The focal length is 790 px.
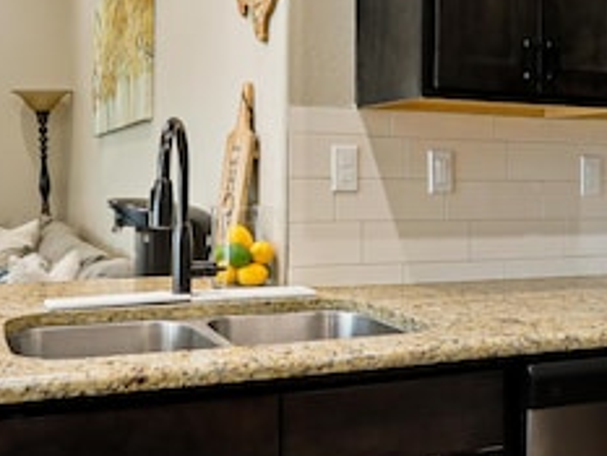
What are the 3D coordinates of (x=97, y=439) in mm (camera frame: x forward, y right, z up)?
(1230, -318, -322)

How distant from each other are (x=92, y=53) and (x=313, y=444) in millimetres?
4203

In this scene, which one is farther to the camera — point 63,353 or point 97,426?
point 63,353

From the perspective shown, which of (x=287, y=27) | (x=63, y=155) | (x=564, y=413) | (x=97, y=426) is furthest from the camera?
(x=63, y=155)

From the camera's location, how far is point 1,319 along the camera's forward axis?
5.29 feet

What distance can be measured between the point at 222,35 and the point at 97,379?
1.59 m

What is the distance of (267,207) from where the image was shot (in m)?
2.16

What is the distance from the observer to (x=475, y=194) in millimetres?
2305

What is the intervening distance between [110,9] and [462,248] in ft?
9.52

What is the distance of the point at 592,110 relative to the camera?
2132mm

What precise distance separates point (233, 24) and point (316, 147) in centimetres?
61

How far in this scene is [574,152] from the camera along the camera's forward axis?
2444 mm

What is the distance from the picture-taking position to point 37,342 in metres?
1.69

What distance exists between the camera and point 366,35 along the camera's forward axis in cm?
205

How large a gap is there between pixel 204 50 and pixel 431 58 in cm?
115

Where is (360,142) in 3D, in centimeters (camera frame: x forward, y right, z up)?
(214, 15, 24)

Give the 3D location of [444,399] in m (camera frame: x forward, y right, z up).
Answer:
(1.49, 0.26, -0.31)

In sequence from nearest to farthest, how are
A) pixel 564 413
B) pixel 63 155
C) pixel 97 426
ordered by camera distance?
pixel 97 426
pixel 564 413
pixel 63 155

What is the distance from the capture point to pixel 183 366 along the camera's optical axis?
1.28 meters

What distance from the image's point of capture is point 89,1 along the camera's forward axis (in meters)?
5.18

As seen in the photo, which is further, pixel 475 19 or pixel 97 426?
pixel 475 19

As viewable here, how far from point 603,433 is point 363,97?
0.98 metres

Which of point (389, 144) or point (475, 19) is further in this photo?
point (389, 144)
